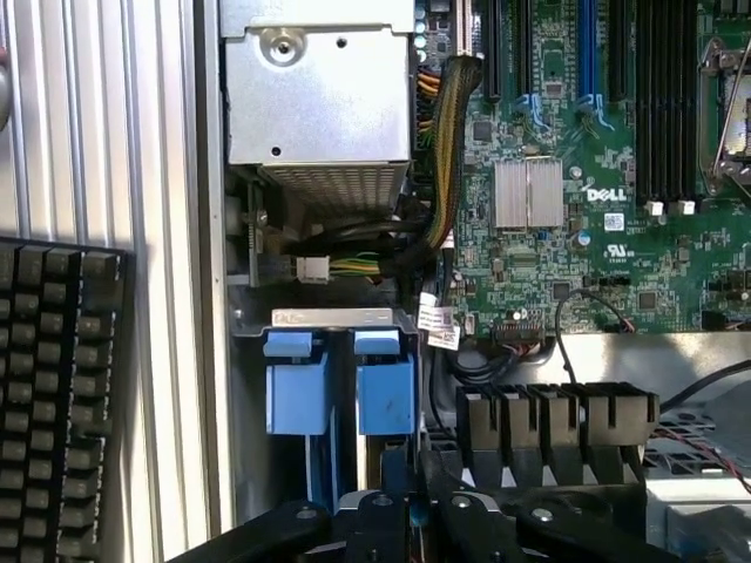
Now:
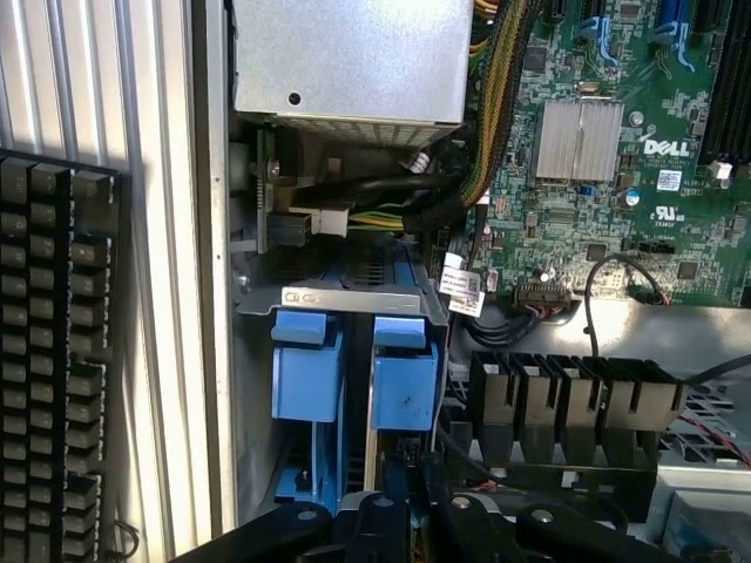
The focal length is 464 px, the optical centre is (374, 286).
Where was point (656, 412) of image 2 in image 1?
[634, 425]
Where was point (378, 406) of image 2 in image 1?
[364, 412]
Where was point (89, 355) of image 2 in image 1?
[89, 429]
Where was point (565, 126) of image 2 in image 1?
[514, 182]
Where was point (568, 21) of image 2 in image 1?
[505, 100]
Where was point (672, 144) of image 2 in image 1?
[611, 191]
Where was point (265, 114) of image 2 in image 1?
[253, 167]
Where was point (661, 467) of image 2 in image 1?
[649, 481]
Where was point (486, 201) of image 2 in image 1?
[451, 245]
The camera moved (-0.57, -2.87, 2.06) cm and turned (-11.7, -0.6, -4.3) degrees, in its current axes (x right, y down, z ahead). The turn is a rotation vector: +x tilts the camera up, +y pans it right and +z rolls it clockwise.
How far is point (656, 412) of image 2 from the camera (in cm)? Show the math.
Match in image 1: (634, 425)
Lens distortion: small
Corrected for the turn = (634, 425) rotated by (11.7, 0.6, 4.3) degrees = (622, 345)
Parallax in y = 345 − 412 = -67 px
Pixels from centre = 345 − 286 = 59 px
Depth = (focal length × move down − pixels from centre × move ahead) / parallax = (464 × (-2.87) − 59 × 2.06) / (-67) = (-1331.68 − 121.54) / (-67) = -1453.22 / (-67) = 21.7 cm
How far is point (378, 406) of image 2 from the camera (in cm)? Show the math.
Match in image 1: (364, 412)
Lens distortion: small
Corrected for the turn = (364, 412) rotated by (11.7, 0.6, 4.3) degrees = (364, 314)
Parallax in y = 314 − 406 = -92 px
Pixels from centre = 314 − 286 = 28 px
Depth = (focal length × move down − pixels from centre × move ahead) / parallax = (464 × (-2.87) − 28 × 2.06) / (-92) = (-1331.68 − 57.68) / (-92) = -1389.36 / (-92) = 15.1 cm
